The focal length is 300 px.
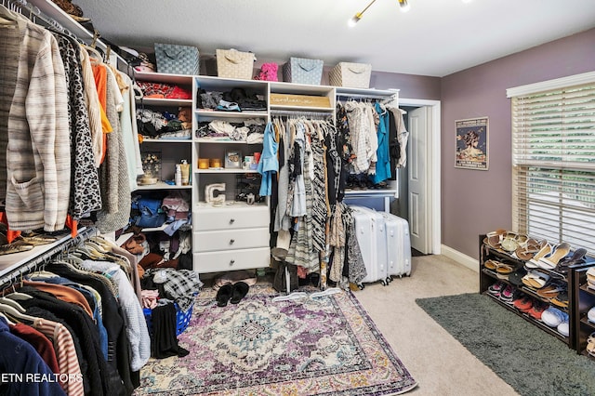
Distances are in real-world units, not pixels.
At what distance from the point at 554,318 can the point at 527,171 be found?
1.35m

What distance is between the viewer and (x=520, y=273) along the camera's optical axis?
8.28 ft

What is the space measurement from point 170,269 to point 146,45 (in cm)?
207

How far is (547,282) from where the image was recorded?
2279 millimetres

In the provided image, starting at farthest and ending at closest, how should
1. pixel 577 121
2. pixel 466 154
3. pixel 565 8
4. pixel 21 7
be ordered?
pixel 466 154, pixel 577 121, pixel 565 8, pixel 21 7

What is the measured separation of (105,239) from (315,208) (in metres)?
1.69

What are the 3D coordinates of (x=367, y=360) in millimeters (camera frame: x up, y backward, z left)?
(-1040, -1954, -450)

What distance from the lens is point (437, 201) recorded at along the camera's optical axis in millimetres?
3916

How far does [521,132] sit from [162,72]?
338 cm

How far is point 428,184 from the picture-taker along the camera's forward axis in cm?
396

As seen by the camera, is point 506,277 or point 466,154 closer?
point 506,277

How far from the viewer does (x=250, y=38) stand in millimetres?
2662

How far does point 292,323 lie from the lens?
2389 millimetres

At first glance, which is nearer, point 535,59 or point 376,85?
point 535,59

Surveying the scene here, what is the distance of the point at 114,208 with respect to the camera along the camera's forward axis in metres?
1.32

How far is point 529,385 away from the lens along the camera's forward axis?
1731 mm

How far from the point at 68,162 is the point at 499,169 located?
3.55 metres

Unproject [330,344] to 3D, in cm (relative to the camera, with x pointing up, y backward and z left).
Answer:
(-102, -212, -23)

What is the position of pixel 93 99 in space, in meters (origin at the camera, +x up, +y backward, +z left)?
(0.40, -1.24, 0.83)

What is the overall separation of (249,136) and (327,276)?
1.59 meters

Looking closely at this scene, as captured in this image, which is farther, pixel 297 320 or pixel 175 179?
pixel 175 179

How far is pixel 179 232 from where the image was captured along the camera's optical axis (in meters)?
2.99

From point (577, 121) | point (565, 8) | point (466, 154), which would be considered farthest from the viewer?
point (466, 154)
